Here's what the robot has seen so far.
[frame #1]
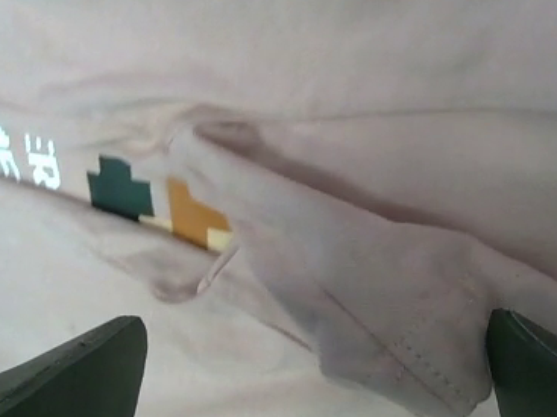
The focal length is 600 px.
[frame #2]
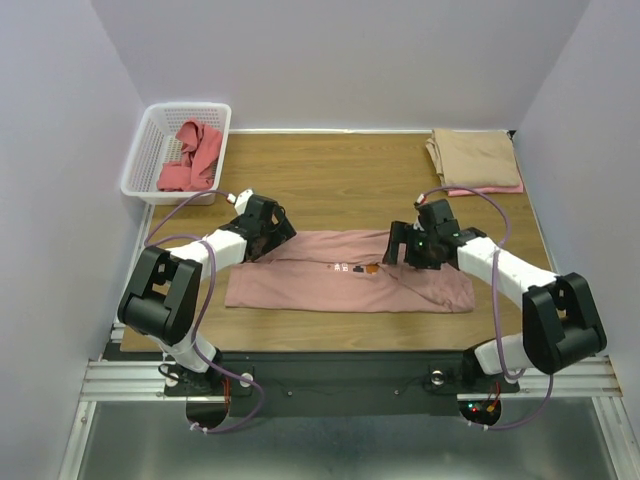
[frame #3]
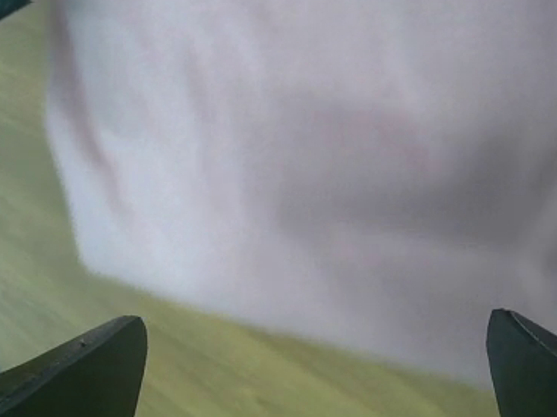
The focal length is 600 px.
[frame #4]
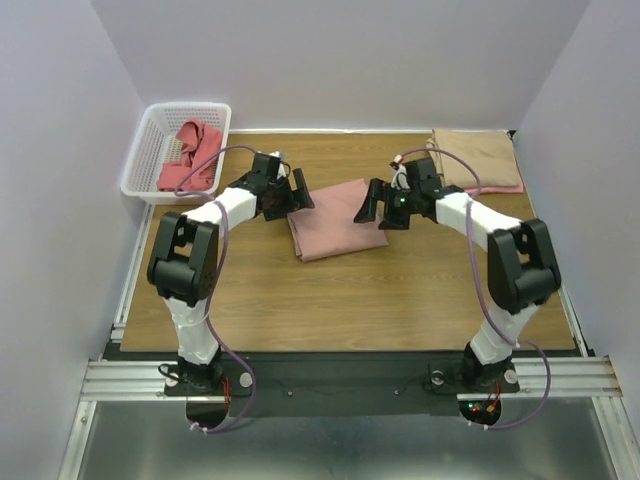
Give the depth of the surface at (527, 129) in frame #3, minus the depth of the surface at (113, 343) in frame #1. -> 0.025 m.
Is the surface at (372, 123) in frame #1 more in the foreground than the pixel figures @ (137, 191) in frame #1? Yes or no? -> Yes.
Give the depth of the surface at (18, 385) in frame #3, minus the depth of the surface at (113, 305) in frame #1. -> -0.141 m.
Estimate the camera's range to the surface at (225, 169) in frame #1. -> 0.180 m.
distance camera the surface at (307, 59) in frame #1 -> 0.167 m.
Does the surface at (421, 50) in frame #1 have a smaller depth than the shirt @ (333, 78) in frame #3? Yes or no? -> Yes.
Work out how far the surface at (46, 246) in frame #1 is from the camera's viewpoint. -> 0.245 m.
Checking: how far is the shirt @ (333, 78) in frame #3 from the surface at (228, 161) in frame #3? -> 0.052 m.
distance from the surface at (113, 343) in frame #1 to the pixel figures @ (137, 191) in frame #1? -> 0.092 m.
